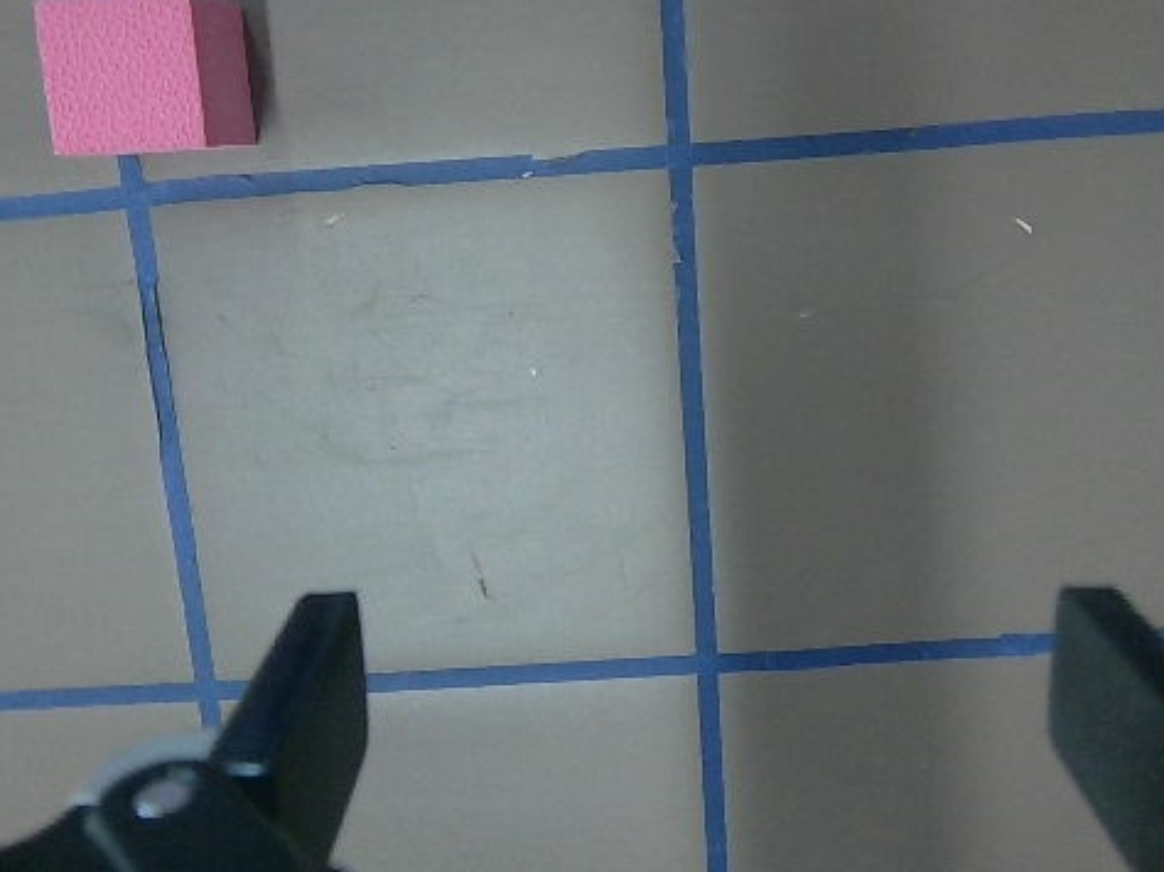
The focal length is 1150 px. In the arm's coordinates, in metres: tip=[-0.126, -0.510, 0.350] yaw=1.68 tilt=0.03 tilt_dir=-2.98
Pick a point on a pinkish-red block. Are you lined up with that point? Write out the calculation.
Pinkish-red block: at (143, 67)
Going straight down, the gripper lands at: (670, 274)
Gap right in the image ≈ -0.199 m
Gap up in the image ≈ 0.090 m
Image right, in the arm's axes = (cos(yaw), sin(yaw)) = (cos(1.68), sin(1.68)) = (-0.109, 0.994)
Image up, in the arm's axes = (-sin(yaw), cos(yaw)) = (-0.994, -0.109)
Move = gap right * image right + gap up * image up = -0.199 * (-0.109, 0.994) + 0.090 * (-0.994, -0.109) = (-0.068, -0.208) m
New position = tip + move = (-0.126, -0.510) + (-0.068, -0.208) = (-0.194, -0.718) m
Distance to move = sqrt((-0.068)^2 + (-0.208)^2) = 0.219 m
Lined up (within 0.02 m)? 0.219 >= 0.02, so no
